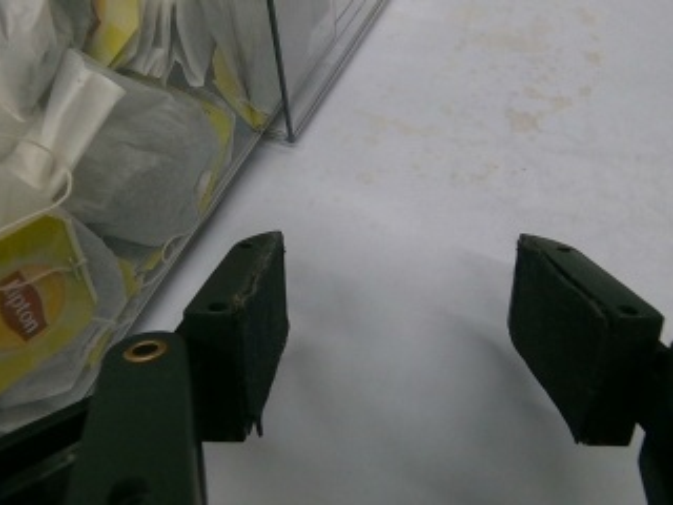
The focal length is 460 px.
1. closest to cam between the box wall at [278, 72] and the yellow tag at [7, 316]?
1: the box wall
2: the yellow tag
2
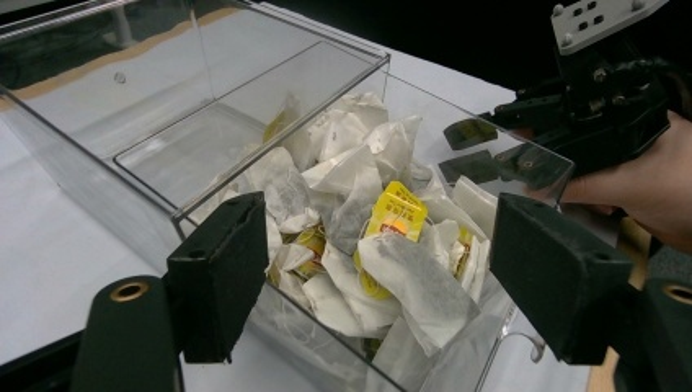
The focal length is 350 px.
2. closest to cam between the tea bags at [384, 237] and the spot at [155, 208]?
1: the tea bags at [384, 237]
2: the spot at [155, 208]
2
